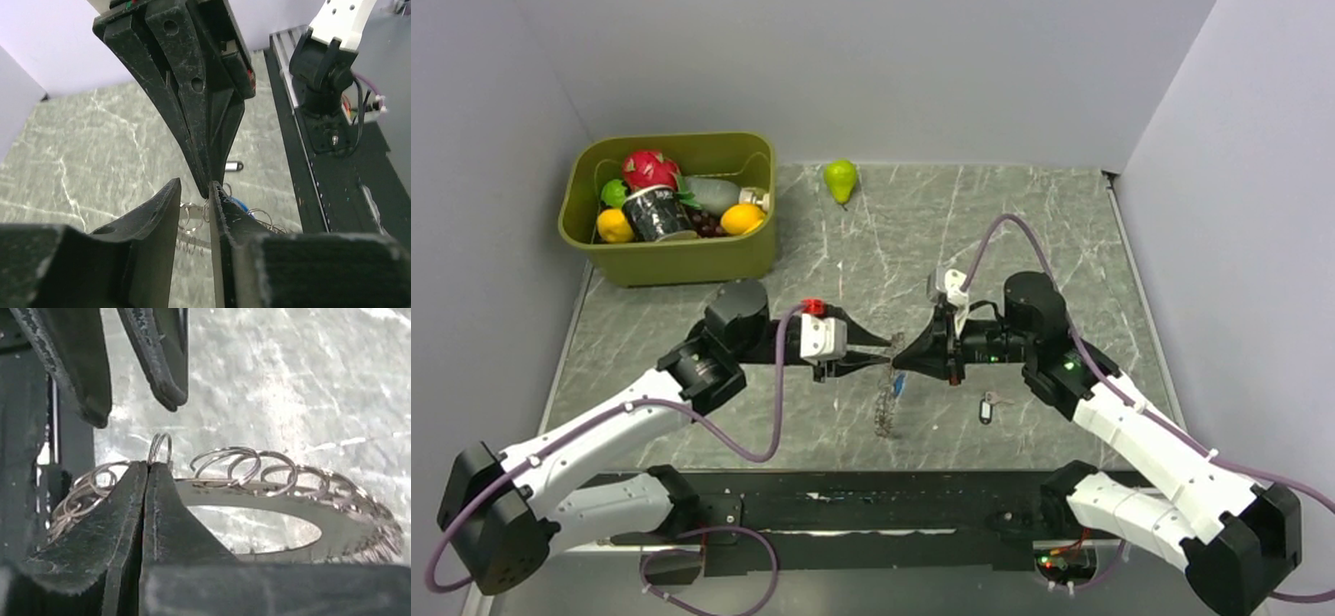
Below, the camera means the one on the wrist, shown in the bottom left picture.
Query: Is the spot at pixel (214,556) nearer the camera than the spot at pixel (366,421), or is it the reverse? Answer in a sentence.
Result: The nearer one is the spot at pixel (214,556).
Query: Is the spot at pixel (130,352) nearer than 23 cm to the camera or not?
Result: no
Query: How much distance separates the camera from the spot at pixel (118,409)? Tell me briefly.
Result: Approximately 42.4 cm.
